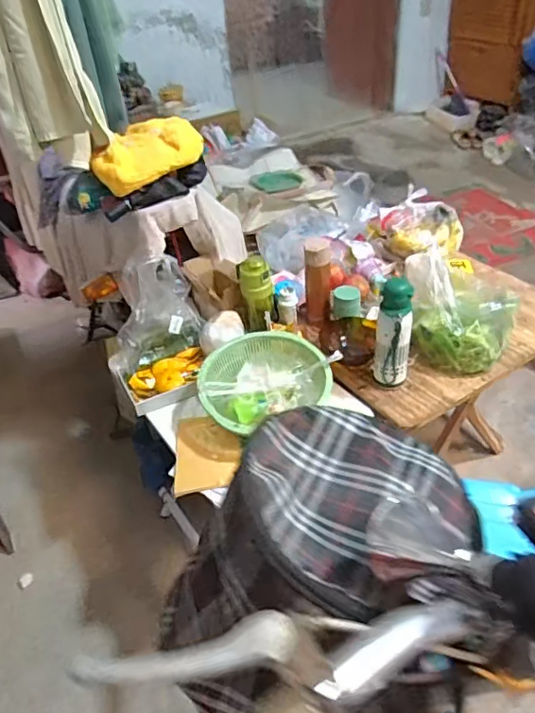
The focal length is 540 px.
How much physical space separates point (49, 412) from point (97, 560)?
71.2cm

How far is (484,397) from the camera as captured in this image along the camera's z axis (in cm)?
201.2

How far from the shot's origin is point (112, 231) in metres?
1.306

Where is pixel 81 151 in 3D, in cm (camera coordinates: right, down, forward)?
(-40.2, -44.3, 116.5)

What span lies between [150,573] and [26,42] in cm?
132.4

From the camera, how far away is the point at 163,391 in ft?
3.922

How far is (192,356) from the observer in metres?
1.248

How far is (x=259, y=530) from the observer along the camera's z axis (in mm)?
426

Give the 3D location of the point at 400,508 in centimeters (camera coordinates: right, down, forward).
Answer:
(9.8, 11.2, 39.9)

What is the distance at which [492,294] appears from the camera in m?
1.281

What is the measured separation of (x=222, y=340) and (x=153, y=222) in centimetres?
30.9

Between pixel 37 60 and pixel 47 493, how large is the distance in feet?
3.614

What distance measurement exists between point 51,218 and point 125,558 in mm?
1121

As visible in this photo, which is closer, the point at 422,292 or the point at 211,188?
the point at 422,292

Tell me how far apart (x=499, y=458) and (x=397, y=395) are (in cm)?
67.5

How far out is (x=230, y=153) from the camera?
2565mm

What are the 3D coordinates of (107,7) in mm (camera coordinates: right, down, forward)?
(-391, -853, 1316)

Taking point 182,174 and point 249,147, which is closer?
point 182,174

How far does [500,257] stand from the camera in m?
2.418

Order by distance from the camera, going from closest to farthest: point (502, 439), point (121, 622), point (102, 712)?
point (102, 712)
point (121, 622)
point (502, 439)

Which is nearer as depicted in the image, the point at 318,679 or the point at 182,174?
the point at 318,679

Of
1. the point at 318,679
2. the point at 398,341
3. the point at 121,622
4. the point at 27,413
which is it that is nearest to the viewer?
the point at 318,679

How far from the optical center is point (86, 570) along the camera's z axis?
1.462 metres
